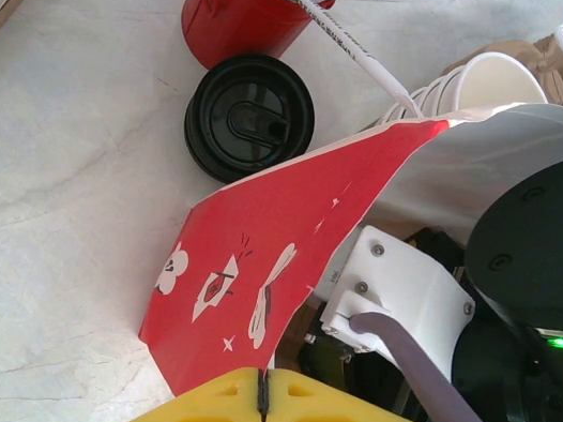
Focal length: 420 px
Going by the picture from the wrist, should the gripper shift up or shift down to point at the red cup seen at [231, 15]? Answer in a sentence. Nudge it up.
left or right for the red cup seen at [231, 15]
Tell me briefly. Going by the photo, left.
Check whether the end effector's approach axis comes within 3 cm of the black lid seen at [248, 124]. Yes
Depth to the red cup seen at [231, 15], please. No need to be exact. Tell me briefly. Roughly 28 cm from the viewpoint.
Tell me how far into the scene the black lid seen at [248, 124] sits, measured from the camera. No need to be exact. Answer in a sentence. It's about 32 cm away.
